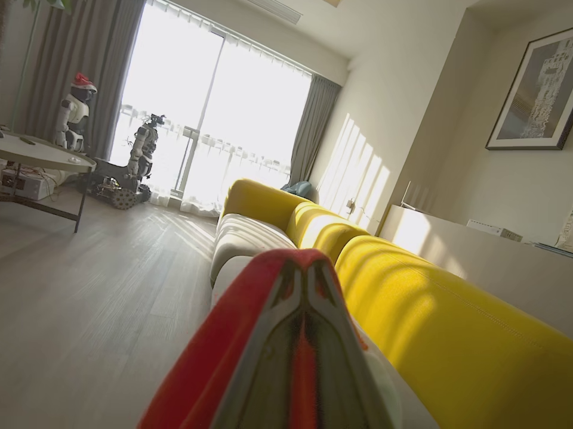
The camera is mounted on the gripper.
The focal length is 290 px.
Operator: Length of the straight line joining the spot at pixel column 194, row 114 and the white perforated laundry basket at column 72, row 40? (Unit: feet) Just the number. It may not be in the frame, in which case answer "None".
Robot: None
